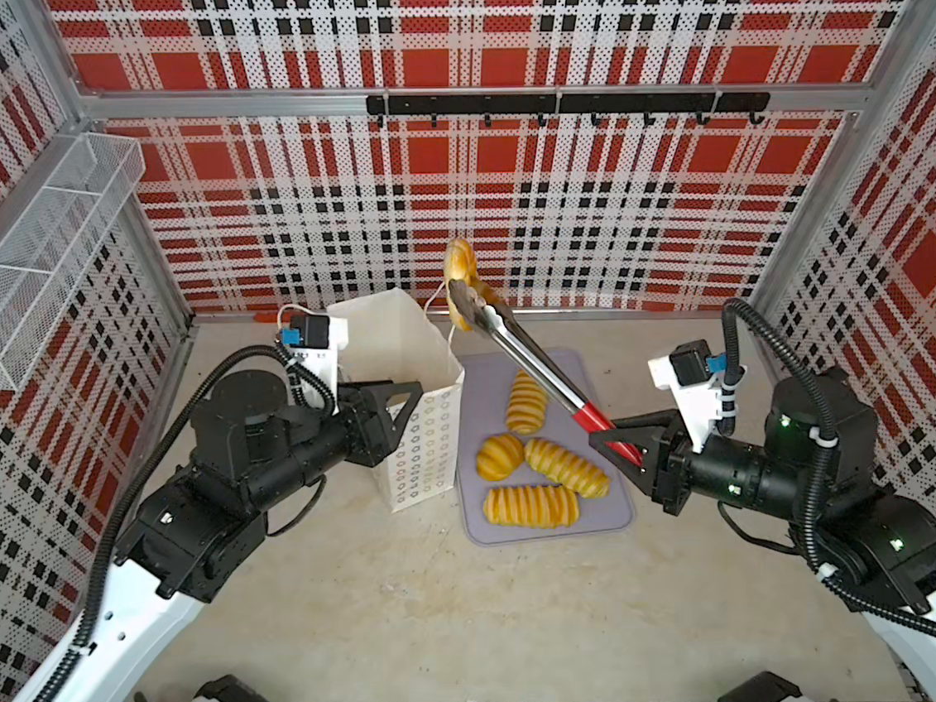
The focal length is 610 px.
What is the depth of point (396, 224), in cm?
112.4
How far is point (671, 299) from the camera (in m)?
1.247
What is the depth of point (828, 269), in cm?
105.5
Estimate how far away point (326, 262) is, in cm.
119.2
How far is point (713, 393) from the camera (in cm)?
52.6
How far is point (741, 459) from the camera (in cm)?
52.1
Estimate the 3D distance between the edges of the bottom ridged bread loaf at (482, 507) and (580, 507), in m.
0.149
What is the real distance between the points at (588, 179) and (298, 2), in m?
0.530
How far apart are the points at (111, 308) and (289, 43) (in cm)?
52.7
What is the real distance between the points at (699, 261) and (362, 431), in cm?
90.8
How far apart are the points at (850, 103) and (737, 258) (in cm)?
32.0
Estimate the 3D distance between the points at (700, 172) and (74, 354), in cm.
105.6
